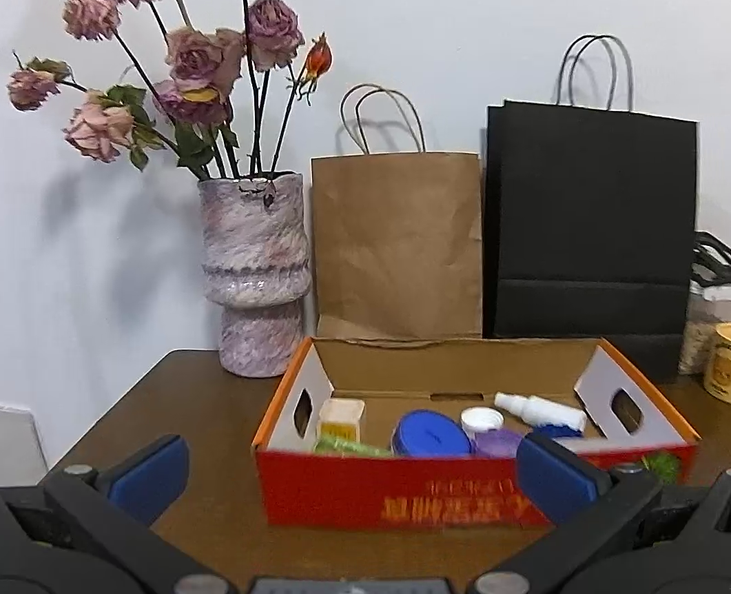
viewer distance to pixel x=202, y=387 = 58.4 centimeters
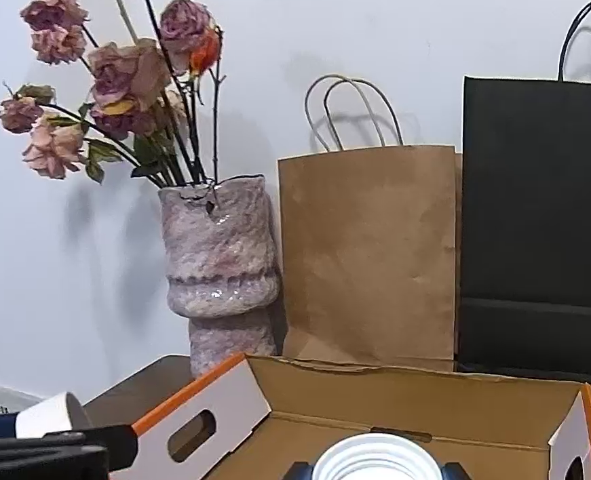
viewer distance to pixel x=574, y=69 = 45.4 centimeters
